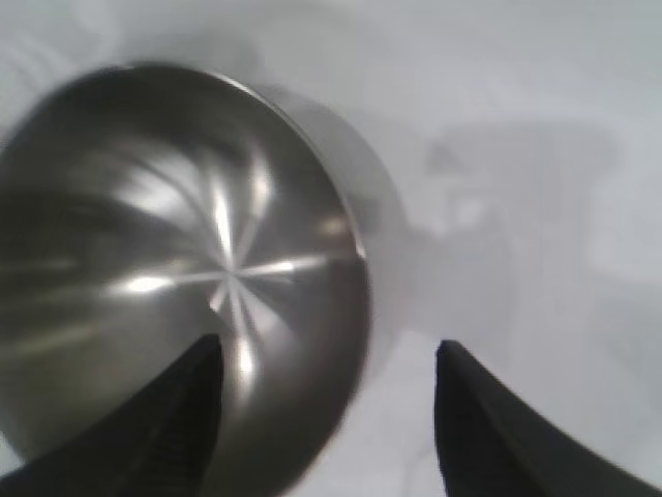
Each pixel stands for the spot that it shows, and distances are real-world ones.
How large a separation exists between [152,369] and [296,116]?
0.441 feet

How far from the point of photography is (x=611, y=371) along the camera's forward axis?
0.189 metres

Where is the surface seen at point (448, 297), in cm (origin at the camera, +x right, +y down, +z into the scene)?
(4.3, 2.3, 20.1)

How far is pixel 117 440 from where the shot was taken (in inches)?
3.05

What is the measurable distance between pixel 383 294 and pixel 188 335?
9.6 centimetres

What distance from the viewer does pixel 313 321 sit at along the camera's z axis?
0.737 ft

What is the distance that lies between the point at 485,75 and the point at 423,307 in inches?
3.43

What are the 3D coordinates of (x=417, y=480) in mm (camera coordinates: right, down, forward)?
(34, 99, 218)

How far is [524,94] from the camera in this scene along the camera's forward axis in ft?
0.595

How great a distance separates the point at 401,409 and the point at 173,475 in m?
0.141

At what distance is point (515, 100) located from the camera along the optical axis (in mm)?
183

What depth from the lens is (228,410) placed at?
0.239m

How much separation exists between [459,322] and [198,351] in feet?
0.389

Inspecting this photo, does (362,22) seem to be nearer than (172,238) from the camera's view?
Yes

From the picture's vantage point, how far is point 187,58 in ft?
0.725

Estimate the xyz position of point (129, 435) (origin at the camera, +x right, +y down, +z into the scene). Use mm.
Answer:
(-30, 29, 79)

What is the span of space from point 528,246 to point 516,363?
0.044 m

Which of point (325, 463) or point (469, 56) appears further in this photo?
point (325, 463)

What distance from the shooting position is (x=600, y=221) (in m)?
0.180

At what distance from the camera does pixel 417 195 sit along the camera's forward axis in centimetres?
19.8

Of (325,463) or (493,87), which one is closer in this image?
(493,87)
